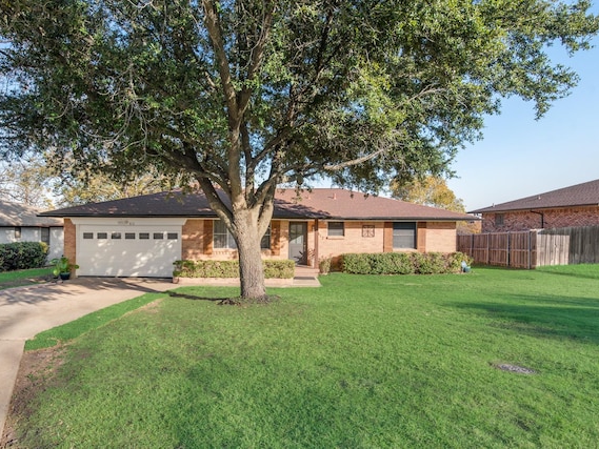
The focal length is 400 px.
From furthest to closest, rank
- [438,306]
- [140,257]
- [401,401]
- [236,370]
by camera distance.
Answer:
[140,257], [438,306], [236,370], [401,401]

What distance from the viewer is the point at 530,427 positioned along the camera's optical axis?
12.0 ft

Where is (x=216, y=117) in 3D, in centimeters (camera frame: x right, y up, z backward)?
(-163, 211, -783)

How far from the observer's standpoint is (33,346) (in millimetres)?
6393

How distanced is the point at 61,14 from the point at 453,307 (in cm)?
1001

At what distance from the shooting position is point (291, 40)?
27.0 ft

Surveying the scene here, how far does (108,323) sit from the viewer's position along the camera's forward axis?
806 centimetres

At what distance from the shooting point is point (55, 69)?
720cm

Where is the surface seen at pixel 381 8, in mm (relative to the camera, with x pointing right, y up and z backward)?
(1455, 3826, -7076)

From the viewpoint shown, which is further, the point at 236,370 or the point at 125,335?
the point at 125,335

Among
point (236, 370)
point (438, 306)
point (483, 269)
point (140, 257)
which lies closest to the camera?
point (236, 370)

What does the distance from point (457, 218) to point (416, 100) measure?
1150cm

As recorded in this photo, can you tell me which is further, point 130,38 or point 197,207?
point 197,207

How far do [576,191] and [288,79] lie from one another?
999 inches

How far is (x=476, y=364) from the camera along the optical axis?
17.7 feet

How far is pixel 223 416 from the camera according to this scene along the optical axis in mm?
3890

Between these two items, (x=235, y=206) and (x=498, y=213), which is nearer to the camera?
(x=235, y=206)

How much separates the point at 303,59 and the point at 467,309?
271 inches

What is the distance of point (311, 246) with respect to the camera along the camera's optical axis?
61.0 feet

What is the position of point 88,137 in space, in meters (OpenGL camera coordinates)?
(-4.47, 1.86, -8.47)

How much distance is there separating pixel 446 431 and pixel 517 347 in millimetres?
3413

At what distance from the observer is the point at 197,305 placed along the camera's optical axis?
10.1m

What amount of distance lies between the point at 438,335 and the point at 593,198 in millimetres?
21860
